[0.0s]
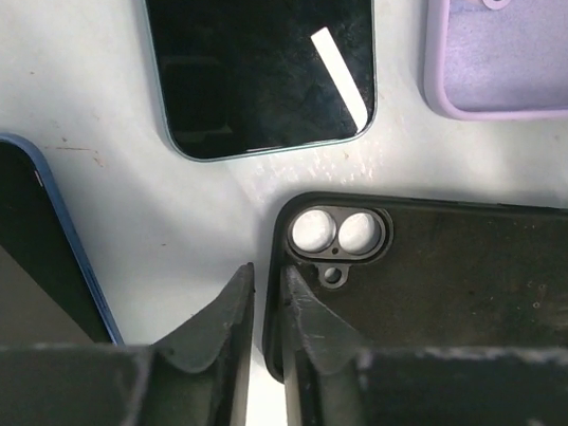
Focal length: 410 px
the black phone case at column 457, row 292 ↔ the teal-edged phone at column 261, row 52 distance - 12 centimeters
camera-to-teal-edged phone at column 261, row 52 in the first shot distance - 13 centimeters
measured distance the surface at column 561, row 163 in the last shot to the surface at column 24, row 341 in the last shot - 22 centimeters
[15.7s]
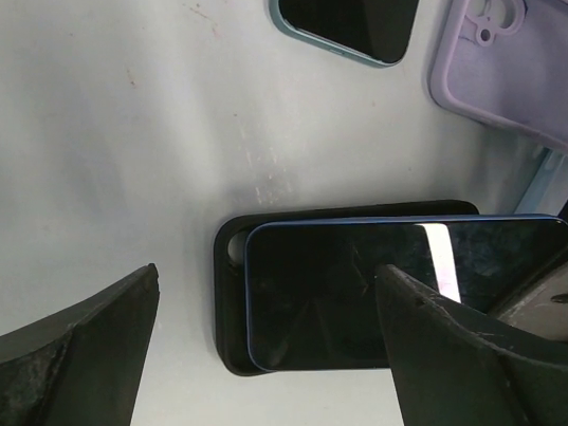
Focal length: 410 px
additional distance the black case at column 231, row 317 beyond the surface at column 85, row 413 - 10 centimeters
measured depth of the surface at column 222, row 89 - 18 centimeters
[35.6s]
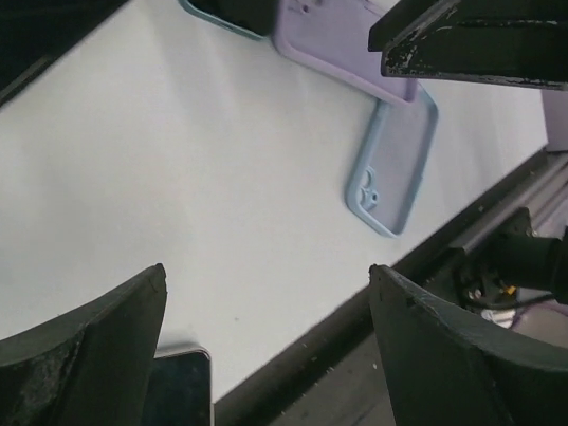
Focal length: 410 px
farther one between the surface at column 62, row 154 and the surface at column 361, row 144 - The surface at column 361, row 144
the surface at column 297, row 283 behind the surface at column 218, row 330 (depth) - 4 centimeters
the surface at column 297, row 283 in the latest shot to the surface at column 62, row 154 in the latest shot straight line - 18 centimeters
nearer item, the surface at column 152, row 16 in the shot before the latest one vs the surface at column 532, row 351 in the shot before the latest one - The surface at column 532, row 351 in the shot before the latest one
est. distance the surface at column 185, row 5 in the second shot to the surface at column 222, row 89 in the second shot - 4 centimeters
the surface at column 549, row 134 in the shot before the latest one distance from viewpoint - 25 centimeters
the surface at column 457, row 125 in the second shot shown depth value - 23 centimeters
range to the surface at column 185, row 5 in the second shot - 17 centimeters
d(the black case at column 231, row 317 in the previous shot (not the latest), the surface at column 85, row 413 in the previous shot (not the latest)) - 10 centimeters
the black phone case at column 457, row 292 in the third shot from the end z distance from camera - 17 centimeters
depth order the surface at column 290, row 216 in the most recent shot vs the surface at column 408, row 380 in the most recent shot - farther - The surface at column 290, row 216 in the most recent shot
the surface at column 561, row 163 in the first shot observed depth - 18 centimeters
